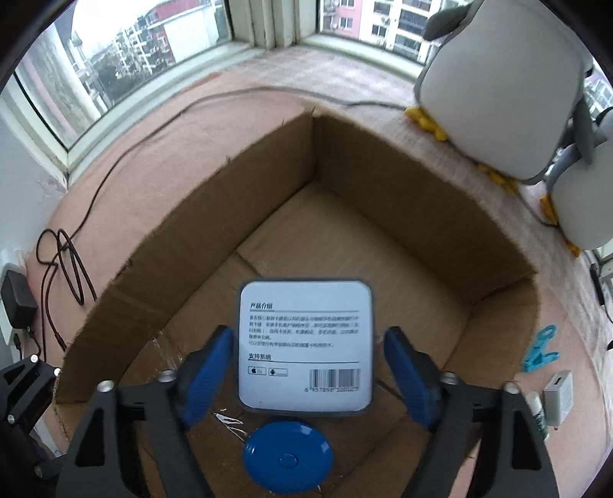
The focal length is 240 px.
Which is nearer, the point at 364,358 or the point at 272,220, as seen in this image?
the point at 364,358

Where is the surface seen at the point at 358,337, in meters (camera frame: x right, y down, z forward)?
(0.024, 0.034, 0.106)

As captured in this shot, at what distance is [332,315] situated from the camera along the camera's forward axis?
4.34 inches

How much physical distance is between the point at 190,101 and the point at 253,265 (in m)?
0.27

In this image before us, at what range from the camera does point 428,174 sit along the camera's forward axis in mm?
104

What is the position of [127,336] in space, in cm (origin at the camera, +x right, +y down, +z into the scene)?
(-11.1, 4.4, 10.9)

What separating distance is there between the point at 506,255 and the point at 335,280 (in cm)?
9.6

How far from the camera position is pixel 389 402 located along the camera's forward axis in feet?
0.39

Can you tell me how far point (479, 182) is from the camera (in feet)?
0.60

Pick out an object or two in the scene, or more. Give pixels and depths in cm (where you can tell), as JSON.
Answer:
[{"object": "tin", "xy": [305, 346], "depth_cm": 10.7}, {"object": "blue clip", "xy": [540, 354]}, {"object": "white charger", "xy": [557, 398]}]

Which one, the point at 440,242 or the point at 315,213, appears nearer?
the point at 440,242

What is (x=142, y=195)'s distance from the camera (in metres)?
0.18

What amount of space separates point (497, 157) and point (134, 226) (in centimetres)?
35.3

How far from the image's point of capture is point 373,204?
0.481 feet

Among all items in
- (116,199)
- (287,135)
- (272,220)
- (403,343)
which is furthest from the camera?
(116,199)

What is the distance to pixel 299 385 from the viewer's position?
102 mm

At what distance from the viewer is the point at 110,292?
0.09m

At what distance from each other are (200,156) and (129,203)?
8.5 cm
